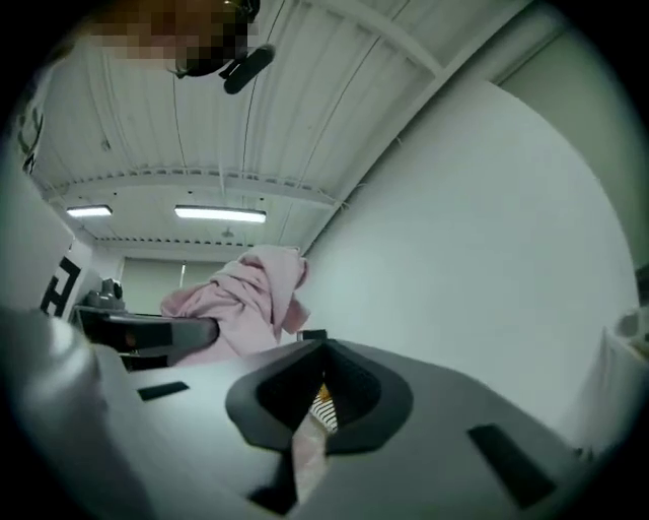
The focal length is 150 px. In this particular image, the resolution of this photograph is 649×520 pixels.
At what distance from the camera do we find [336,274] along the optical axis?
2.270 meters

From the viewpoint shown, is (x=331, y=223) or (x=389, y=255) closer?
(x=389, y=255)

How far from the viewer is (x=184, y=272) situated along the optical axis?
105.28 inches

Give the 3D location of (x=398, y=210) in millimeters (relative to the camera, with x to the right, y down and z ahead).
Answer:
(699, -475, 1357)

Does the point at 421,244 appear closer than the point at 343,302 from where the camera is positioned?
Yes

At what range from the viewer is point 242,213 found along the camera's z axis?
173.0cm

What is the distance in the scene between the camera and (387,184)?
4.880 ft

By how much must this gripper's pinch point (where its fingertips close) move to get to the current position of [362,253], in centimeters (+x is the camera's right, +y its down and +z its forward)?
(44.9, -13.2, 168.5)

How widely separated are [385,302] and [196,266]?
3.781m

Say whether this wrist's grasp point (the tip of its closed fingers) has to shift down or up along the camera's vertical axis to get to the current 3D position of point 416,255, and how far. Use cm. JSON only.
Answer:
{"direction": "up", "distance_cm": 9.1}

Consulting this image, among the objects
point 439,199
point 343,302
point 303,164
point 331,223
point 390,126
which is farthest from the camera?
point 331,223

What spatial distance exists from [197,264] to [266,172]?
2733mm

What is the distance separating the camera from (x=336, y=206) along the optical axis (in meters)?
2.174

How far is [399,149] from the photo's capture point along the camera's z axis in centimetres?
133.5

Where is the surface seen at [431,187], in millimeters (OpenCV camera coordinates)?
(871, -598, 1042)

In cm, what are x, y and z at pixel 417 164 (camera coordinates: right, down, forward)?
(84.8, -88.7, 115.4)

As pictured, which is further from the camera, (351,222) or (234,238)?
(234,238)

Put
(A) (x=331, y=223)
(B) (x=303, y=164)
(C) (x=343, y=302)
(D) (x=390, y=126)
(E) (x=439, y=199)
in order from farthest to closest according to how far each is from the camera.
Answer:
(A) (x=331, y=223) > (C) (x=343, y=302) > (B) (x=303, y=164) > (D) (x=390, y=126) > (E) (x=439, y=199)

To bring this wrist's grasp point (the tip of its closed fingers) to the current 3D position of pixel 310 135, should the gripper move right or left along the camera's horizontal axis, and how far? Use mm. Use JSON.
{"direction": "left", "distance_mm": 147}

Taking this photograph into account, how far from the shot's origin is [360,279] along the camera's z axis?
5.810 feet

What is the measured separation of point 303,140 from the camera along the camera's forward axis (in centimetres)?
138.9

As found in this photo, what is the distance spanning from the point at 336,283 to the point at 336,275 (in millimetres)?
121

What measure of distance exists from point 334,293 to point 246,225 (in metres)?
1.916

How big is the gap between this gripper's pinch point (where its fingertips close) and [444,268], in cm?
119.1

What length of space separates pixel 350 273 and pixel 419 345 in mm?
1156

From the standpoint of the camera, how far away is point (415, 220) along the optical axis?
1.187 metres

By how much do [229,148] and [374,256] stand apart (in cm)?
197.1
